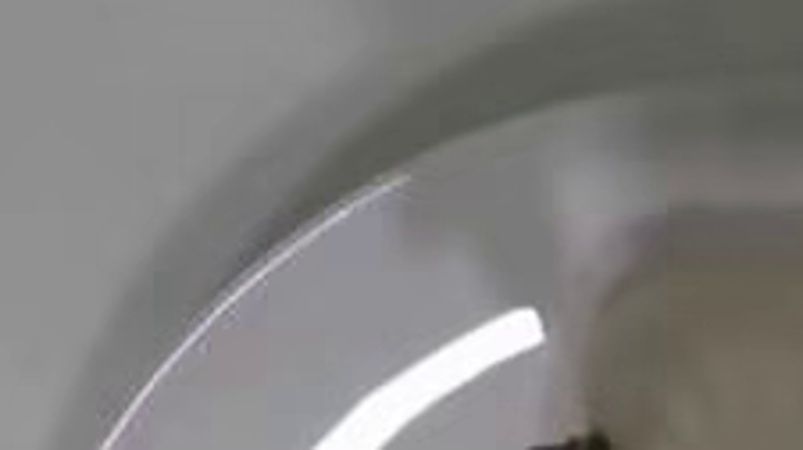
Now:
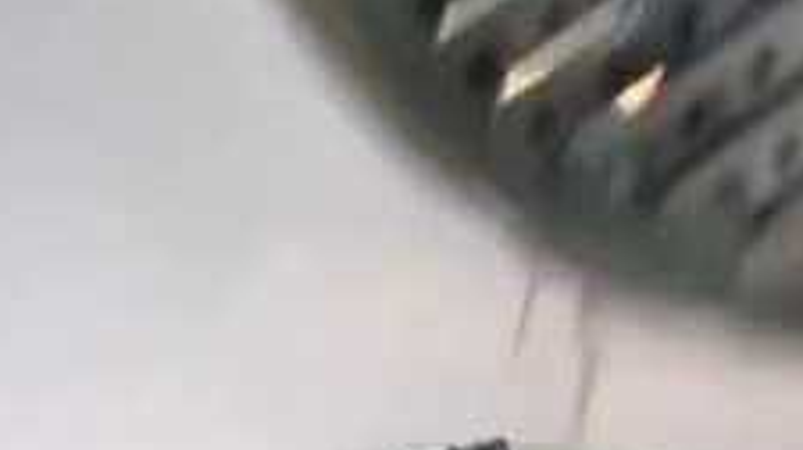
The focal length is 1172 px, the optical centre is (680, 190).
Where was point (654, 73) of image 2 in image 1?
out of view
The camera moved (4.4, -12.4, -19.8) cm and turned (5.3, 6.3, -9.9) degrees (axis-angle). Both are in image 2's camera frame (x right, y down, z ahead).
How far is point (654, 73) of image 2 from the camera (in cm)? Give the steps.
Same point in image 1: out of view, so can't triangulate
Depth ≈ 32.2 cm
